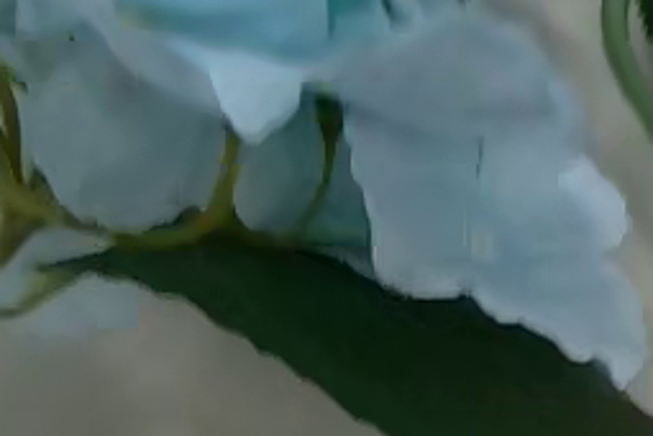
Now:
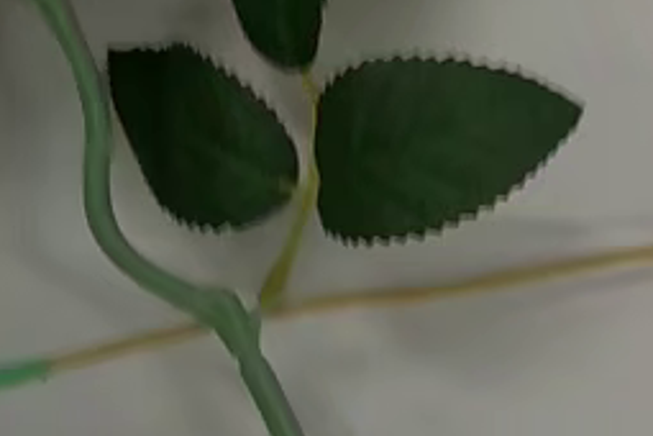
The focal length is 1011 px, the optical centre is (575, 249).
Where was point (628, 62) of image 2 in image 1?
out of view
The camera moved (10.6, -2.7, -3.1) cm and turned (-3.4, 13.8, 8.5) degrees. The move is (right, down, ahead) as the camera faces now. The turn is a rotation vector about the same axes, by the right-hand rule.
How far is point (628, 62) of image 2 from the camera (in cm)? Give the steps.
Match in image 1: out of view, so can't triangulate
Depth by eye ≈ 22.0 cm
